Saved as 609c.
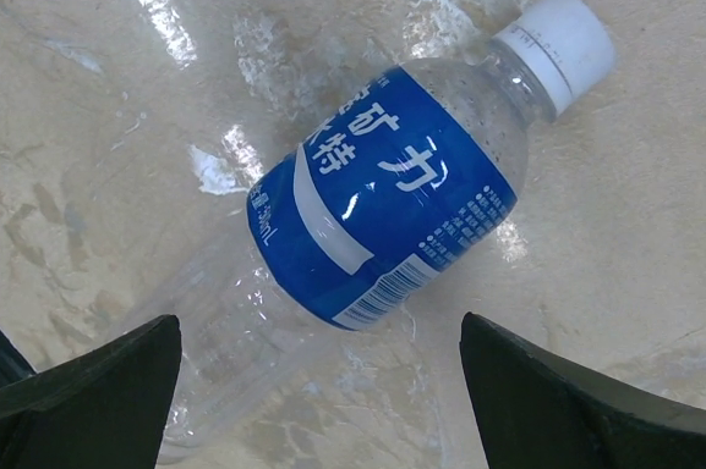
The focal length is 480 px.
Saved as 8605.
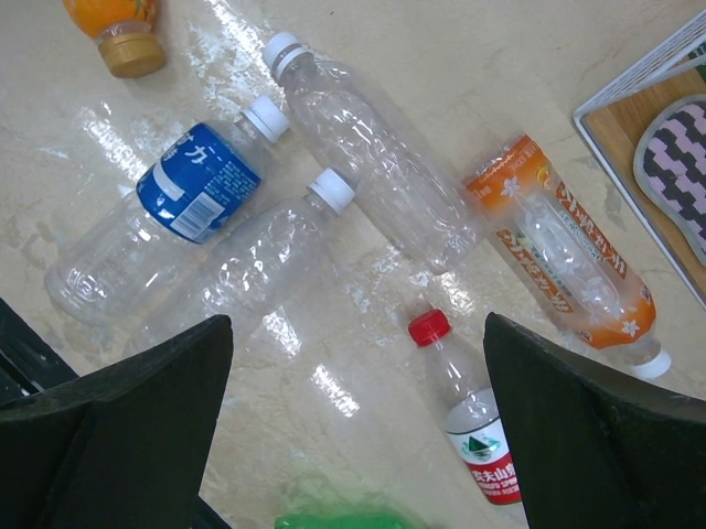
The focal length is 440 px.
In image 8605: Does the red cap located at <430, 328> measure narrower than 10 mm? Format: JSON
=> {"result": false}
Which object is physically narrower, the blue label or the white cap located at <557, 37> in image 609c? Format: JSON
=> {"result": "white cap"}
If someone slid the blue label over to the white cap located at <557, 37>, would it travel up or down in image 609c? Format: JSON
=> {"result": "up"}
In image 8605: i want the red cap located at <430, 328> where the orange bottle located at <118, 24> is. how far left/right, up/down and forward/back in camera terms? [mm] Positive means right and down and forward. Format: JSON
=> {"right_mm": -224, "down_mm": -217, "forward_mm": -37}
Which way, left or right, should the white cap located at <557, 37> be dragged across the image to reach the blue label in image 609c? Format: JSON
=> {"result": "left"}
